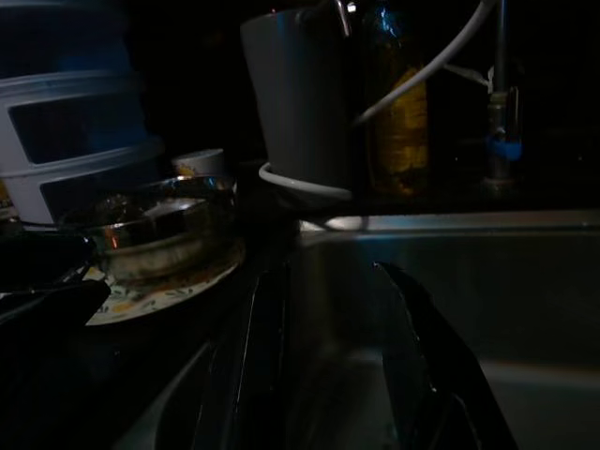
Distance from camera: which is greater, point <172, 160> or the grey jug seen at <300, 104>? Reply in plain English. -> Point <172, 160> is the more distant one.
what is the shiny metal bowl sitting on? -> a patterned plate
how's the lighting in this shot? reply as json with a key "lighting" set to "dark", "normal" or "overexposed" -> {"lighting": "dark"}
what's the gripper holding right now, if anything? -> nothing, it looks empty
